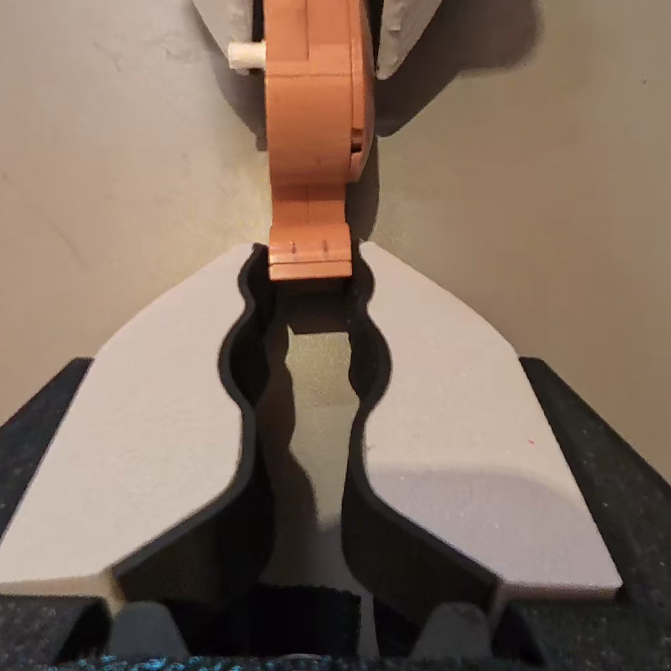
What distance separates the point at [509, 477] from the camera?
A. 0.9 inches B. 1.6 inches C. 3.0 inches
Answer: C
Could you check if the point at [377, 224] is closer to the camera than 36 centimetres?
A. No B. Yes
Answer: B
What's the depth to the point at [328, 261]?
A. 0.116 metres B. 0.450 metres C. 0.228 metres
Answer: A
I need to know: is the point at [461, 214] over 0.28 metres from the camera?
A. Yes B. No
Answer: B
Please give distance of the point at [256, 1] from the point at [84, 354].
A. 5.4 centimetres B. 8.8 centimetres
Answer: B
